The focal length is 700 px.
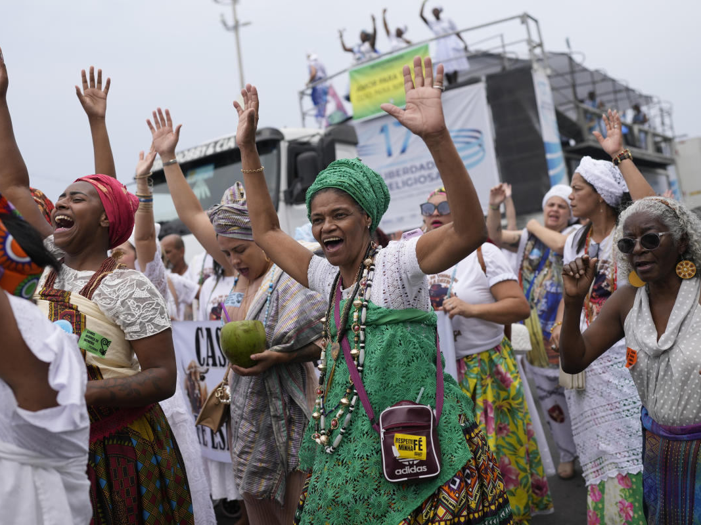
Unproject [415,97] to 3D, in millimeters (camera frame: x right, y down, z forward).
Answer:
(219, -557, 2367)

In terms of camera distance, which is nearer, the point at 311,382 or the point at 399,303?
the point at 399,303

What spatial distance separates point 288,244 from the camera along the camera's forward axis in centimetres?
301

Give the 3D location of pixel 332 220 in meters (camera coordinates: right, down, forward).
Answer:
(-0.07, -0.16, 2.66)

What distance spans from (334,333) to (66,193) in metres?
1.25

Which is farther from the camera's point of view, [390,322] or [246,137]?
[246,137]

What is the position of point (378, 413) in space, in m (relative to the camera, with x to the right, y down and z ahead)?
(0.10, 0.54, 2.48)

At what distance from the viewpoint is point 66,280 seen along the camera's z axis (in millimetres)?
2749

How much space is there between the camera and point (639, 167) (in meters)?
20.9

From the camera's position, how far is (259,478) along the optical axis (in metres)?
3.61

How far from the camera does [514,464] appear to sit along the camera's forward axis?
174 inches

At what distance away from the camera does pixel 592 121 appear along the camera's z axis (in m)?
19.0

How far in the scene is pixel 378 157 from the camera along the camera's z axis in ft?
51.2

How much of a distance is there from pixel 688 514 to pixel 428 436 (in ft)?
3.89

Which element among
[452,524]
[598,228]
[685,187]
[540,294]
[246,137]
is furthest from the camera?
[685,187]

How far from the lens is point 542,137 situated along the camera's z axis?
14481mm

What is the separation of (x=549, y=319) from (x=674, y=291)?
2671 mm

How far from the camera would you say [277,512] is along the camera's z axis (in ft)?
12.0

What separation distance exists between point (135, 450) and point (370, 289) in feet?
3.50

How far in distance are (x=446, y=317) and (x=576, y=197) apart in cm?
113

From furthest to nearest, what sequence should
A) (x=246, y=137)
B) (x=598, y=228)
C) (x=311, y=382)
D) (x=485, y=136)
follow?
(x=485, y=136) > (x=598, y=228) > (x=311, y=382) > (x=246, y=137)

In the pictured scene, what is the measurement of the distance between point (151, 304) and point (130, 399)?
376 mm

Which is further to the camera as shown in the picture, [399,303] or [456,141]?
[456,141]
